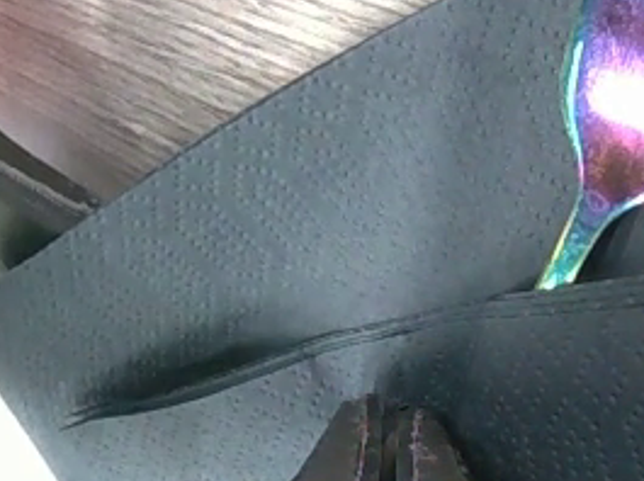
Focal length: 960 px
[request] Say the depth of the spot at pixel (322, 414).
[reply] 15cm
[request] Say the depth of the spot at pixel (127, 358).
[reply] 17cm
[request] Say the depth of the spot at pixel (88, 406).
[reply] 18cm
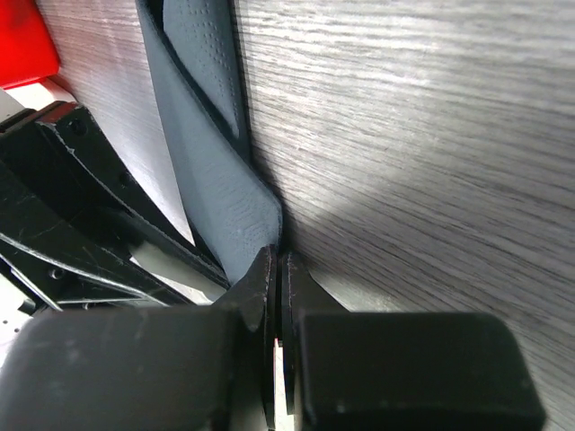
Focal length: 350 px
[request] Say the depth of the spot at pixel (130, 65).
[reply] 19cm
[request] Say the depth of the spot at pixel (561, 370).
[reply] 3cm
[request] Say the depth of the spot at pixel (76, 307).
[reply] 18cm
